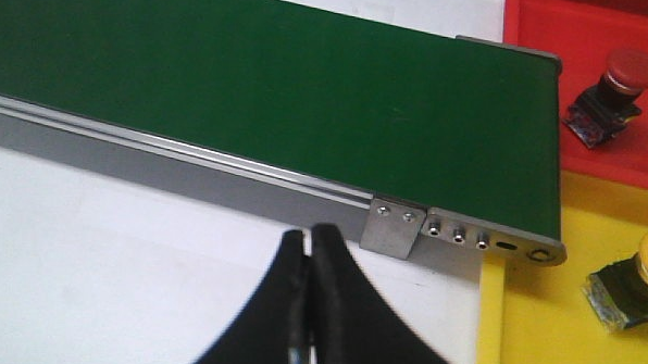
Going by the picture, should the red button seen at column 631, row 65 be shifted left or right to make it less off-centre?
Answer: Left
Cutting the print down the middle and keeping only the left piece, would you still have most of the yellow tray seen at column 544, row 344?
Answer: No
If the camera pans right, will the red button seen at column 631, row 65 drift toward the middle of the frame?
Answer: Yes
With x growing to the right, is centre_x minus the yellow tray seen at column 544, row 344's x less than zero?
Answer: Yes
